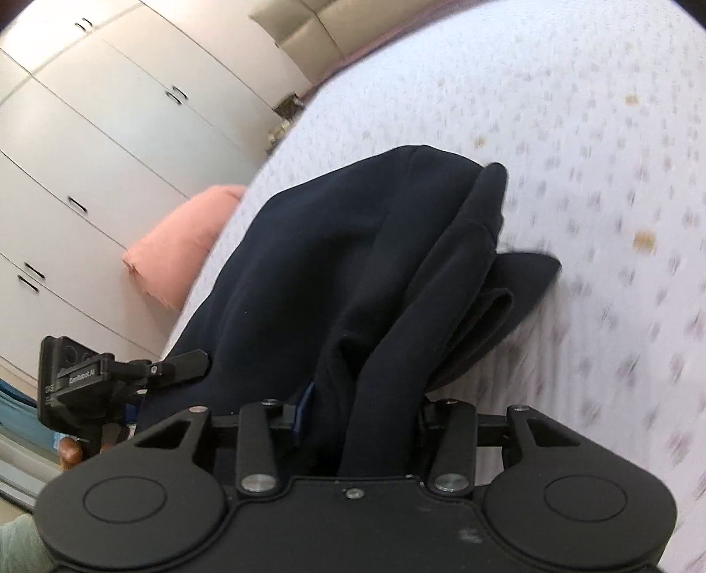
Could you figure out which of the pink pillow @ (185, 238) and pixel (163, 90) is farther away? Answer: The more distant is pixel (163, 90).
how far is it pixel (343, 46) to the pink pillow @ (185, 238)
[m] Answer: Estimated: 1.116 meters.
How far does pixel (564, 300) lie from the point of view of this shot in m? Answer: I'd say 0.192 meters.
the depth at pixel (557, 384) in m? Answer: About 0.167 meters from the camera.
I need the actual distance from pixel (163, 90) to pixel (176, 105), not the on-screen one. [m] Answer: Approximately 0.133 meters.
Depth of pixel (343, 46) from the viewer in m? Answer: Depth: 1.154 meters.
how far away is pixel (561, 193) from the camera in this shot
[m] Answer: Roughly 0.238 meters.
